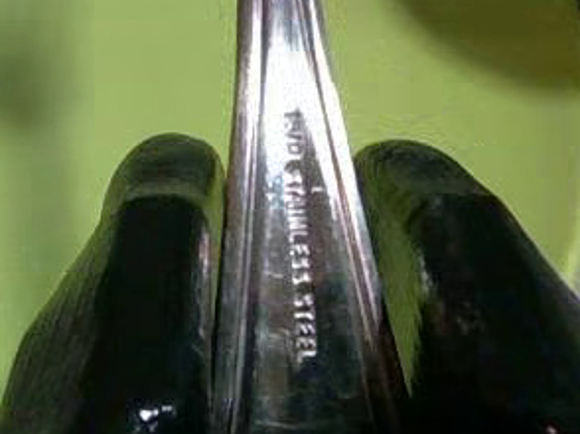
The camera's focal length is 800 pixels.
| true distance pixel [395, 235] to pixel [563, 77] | 4 inches |
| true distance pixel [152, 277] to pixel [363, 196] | 1 inch |
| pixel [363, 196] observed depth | 3 inches |
